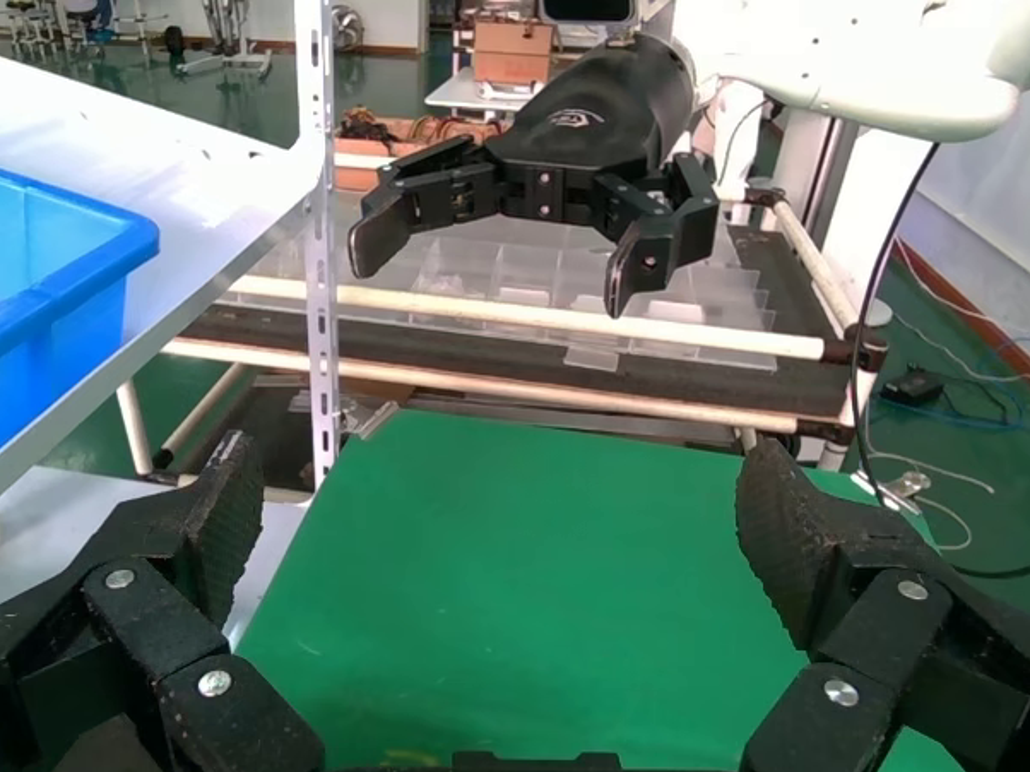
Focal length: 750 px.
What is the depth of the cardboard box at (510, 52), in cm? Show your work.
Actual size ≈ 32.0 cm
Edges: (475, 50), (550, 55)
Size in the image = √((550 − 475)² + (55 − 50)²) = 75 px
Distance from the camera = focal length × actual size / size in the image = 750 × 32.0 / 75 = 320.0 cm
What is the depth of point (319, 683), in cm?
58.5
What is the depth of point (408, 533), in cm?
73.2
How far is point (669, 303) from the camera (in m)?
1.070
